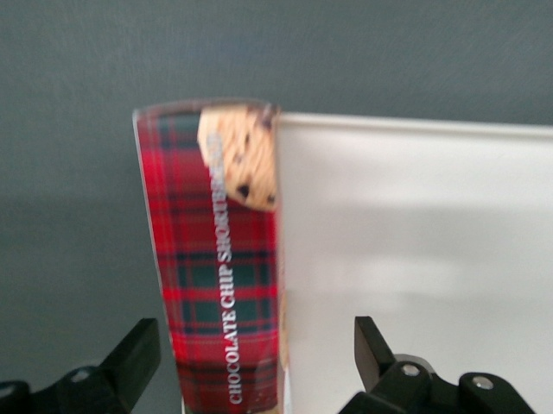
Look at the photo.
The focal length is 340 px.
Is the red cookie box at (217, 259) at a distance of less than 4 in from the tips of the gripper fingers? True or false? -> true
